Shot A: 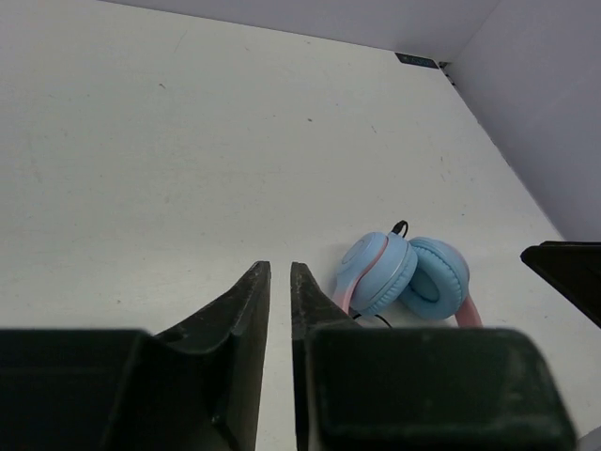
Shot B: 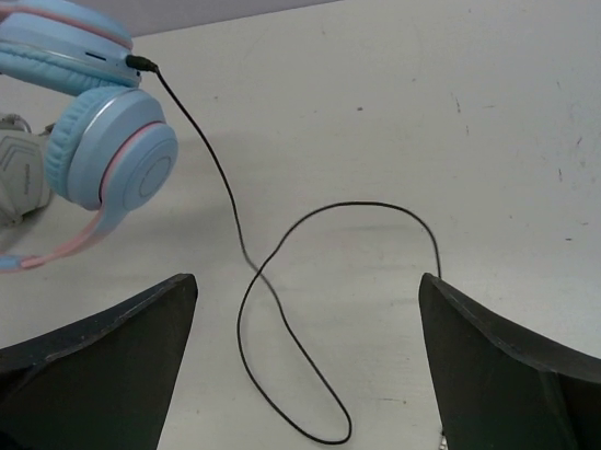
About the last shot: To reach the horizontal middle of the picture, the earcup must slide right.
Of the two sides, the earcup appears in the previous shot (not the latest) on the right.
